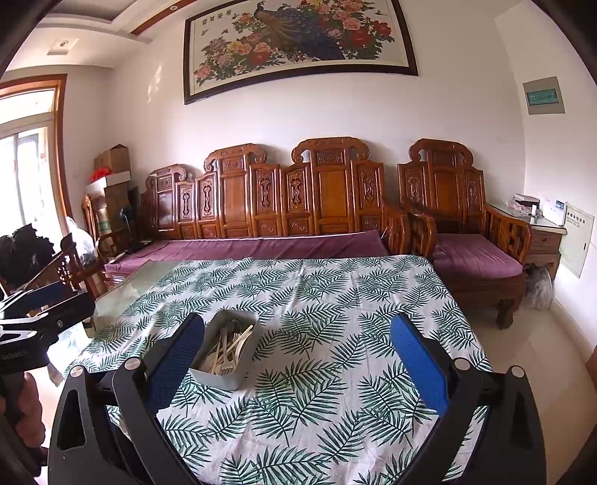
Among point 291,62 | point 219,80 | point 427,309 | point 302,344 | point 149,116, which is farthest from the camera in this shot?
point 149,116

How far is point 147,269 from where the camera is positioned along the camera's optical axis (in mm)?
978

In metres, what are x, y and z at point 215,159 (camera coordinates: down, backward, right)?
(-0.705, -1.567, -0.622)

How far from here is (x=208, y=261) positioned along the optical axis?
99.2 centimetres

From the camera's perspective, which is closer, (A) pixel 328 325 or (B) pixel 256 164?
(A) pixel 328 325

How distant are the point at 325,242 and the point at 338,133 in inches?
29.61

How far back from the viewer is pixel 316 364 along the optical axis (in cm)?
44.7

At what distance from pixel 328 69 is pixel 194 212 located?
4.840 feet

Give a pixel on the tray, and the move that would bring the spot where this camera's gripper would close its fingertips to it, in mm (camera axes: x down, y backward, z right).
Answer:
[220,379], offset (204, -240, -145)

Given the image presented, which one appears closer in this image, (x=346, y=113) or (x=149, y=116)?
(x=346, y=113)

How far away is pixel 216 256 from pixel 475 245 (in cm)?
157.1

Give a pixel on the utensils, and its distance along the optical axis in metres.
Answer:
(228, 353), 0.470 metres

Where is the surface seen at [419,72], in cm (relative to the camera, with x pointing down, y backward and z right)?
(-126.7, -107.4, 86.2)

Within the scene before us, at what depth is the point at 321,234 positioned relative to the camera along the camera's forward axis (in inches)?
60.03

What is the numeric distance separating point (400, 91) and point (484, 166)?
84.0 centimetres

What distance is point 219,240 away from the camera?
62.36 inches

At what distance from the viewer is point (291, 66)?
1223mm

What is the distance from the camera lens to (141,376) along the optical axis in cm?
6.1

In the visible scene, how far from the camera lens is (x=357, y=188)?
1.42m
